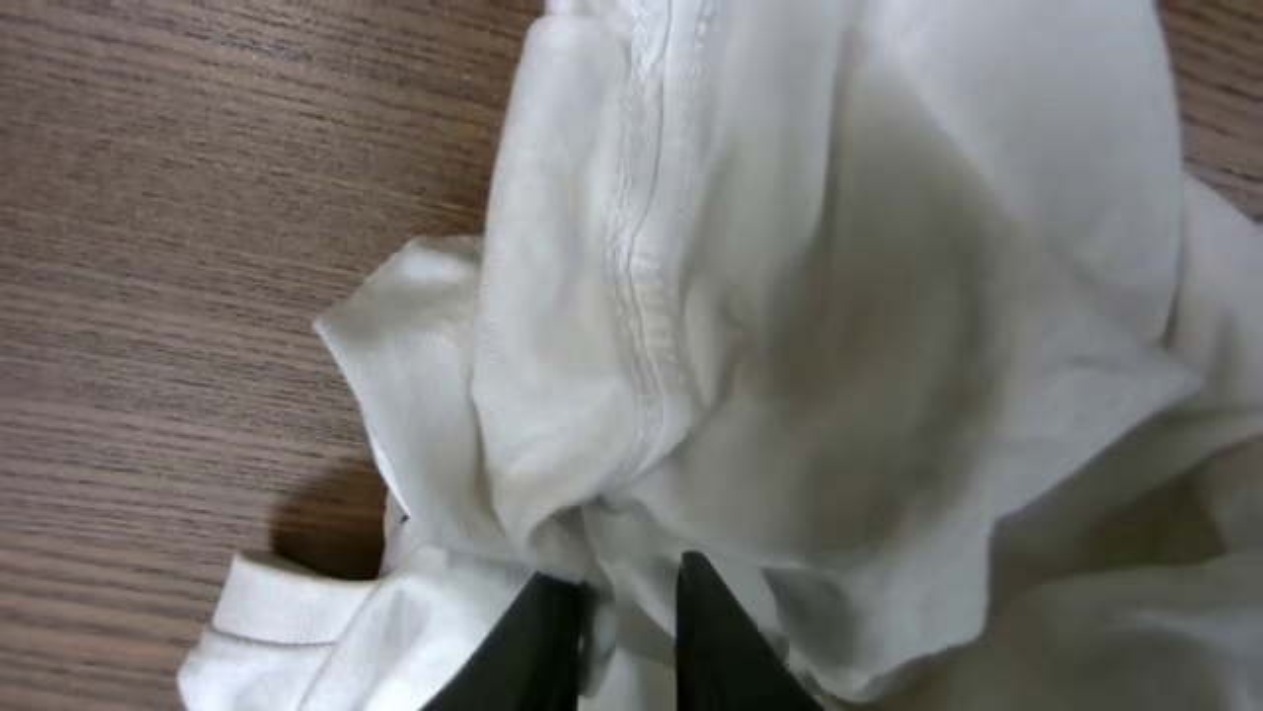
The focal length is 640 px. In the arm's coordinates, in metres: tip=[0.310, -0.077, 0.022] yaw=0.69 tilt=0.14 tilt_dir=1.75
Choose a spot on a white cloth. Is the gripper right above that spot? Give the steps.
White cloth: at (835, 324)
Spot straight below the gripper: (622, 552)
Gap right in the image ≈ 0.035 m
Gap up in the image ≈ 0.035 m
Image right, in the arm's axes = (cos(yaw), sin(yaw)) = (cos(0.69), sin(0.69)) = (0.771, 0.637)
Image up, in the arm's axes = (-sin(yaw), cos(yaw)) = (-0.637, 0.771)
Move = gap right · image right + gap up · image up = 0.035 · (0.771, 0.637) + 0.035 · (-0.637, 0.771) = (0.005, 0.049) m
Goal = tip + move = (0.310, -0.077) + (0.005, 0.049) = (0.315, -0.028) m
Length of the move = √(0.005² + 0.049²) = 0.049 m
Lined up (within 0.02 m)? 0.049 ≥ 0.02, so no
